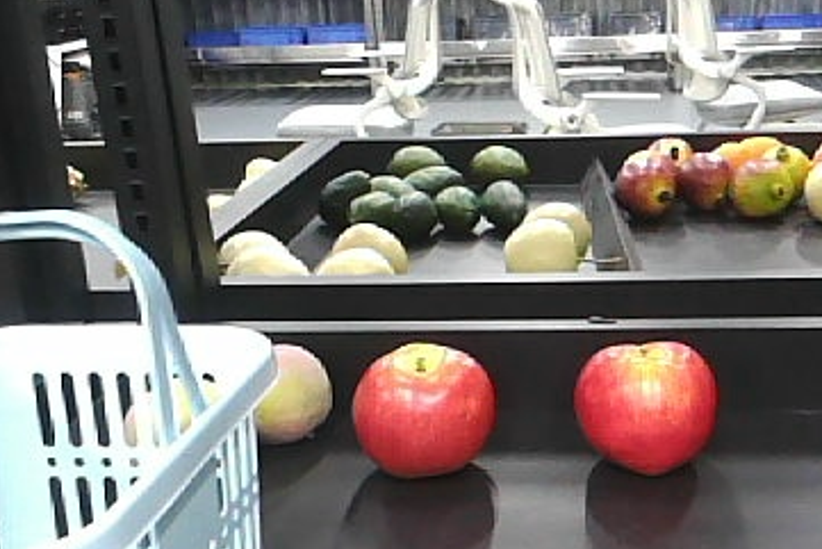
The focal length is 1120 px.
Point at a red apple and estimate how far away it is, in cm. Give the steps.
Location: (424, 406)
Endpoints: (354, 410), (495, 410)
Size in pixels = 495 - 354 = 141 px
Physical size ≈ 9.7 cm
Depth = focal length · physical size / size in pixels = 1120 · 9.7 / 141 = 77.0 cm
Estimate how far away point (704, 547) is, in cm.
69.4
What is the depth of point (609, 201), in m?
1.356
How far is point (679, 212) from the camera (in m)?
1.480
